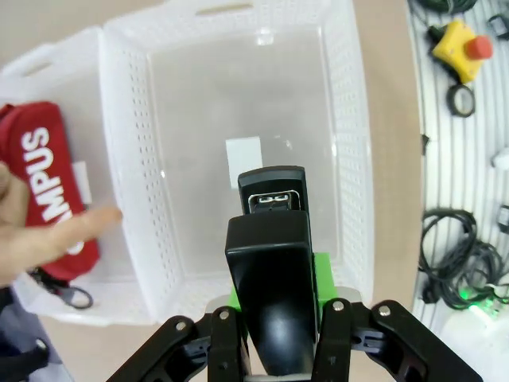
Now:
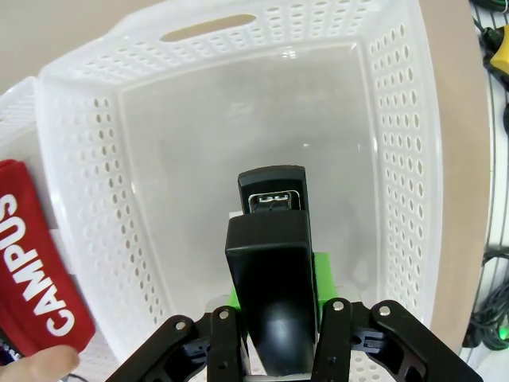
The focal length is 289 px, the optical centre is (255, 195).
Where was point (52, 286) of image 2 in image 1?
[69, 211]
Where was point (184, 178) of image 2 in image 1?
[193, 115]
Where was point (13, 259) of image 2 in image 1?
[38, 183]
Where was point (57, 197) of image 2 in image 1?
[108, 111]
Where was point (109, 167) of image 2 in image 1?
[140, 103]
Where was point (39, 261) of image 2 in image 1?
[61, 188]
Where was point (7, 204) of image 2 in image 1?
[41, 136]
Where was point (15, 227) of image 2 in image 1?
[44, 157]
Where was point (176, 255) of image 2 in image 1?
[181, 176]
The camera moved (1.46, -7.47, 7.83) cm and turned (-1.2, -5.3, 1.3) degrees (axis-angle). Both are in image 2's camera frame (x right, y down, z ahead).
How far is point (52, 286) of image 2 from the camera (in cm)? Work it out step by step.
Same point in image 1: (69, 211)
Lens distortion: too large to triangulate
Depth ≈ 23.0 cm
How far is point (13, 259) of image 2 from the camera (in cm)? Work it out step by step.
Same point in image 1: (38, 183)
Lens distortion: too large to triangulate
Depth ≈ 19.9 cm
